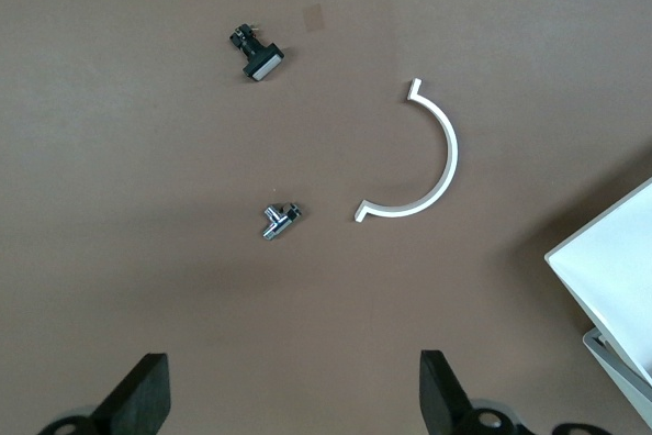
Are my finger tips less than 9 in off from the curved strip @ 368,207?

no

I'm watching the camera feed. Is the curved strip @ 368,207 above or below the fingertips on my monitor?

above

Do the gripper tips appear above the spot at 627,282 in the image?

no

